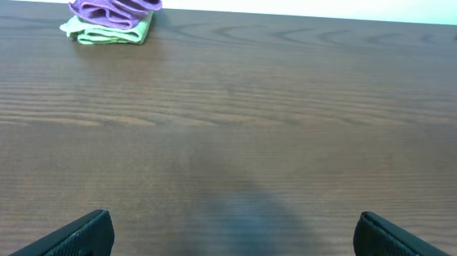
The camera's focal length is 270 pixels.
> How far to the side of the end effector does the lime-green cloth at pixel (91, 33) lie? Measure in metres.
0.222 m left
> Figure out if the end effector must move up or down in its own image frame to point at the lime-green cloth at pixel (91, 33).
Up
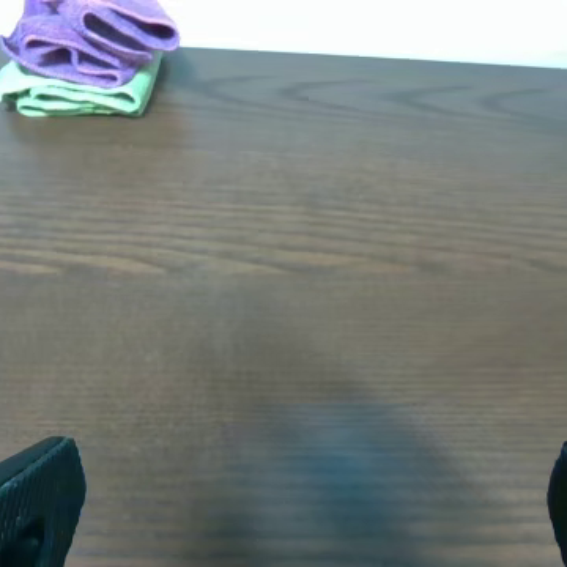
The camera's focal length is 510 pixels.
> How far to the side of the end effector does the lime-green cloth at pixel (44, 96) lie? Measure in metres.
0.220 m left
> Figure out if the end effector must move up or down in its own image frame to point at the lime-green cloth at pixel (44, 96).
Up
